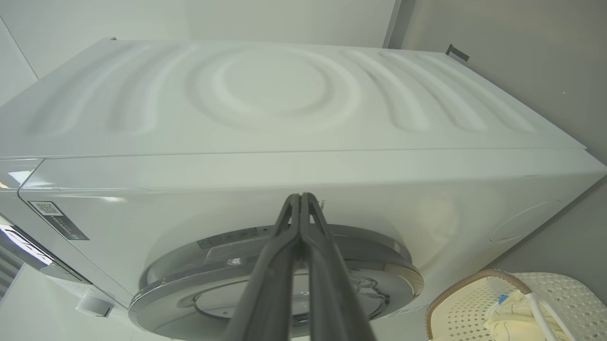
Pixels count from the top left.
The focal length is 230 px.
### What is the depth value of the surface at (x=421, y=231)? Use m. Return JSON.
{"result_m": 0.302}

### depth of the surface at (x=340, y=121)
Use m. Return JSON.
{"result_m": 0.269}

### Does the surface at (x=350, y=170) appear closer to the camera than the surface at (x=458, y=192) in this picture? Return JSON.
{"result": true}

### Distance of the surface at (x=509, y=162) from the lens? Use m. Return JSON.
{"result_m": 0.271}

